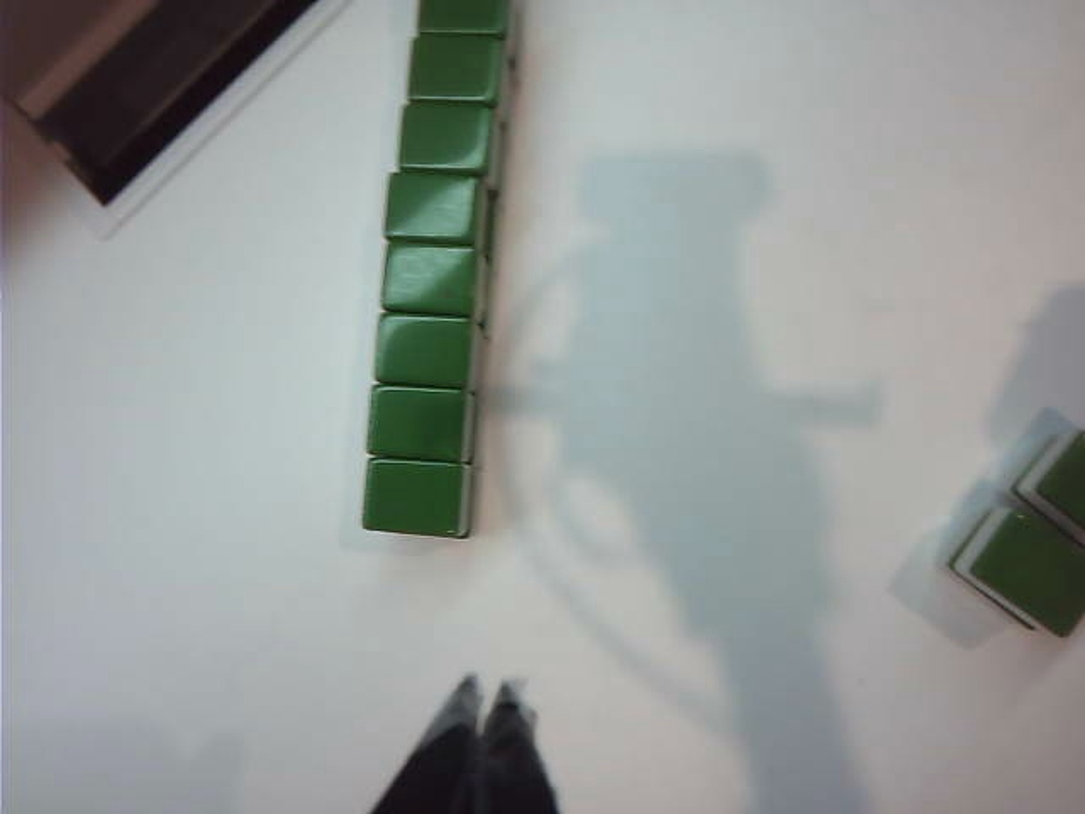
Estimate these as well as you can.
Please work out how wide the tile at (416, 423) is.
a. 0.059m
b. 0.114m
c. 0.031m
c
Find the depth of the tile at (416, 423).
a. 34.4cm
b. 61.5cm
a
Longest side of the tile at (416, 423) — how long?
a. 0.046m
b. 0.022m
a
